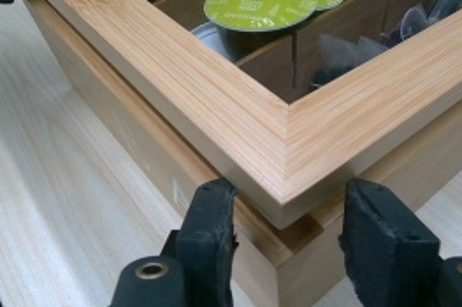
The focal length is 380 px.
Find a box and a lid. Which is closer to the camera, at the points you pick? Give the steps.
Box: pixel (208, 120), depth ≈ 9.8 cm
Lid: pixel (257, 4), depth ≈ 17.5 cm
Depths: 9.8 < 17.5
Closer to the camera: box
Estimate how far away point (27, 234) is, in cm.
20.7
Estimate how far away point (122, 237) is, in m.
0.202
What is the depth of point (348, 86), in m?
0.102
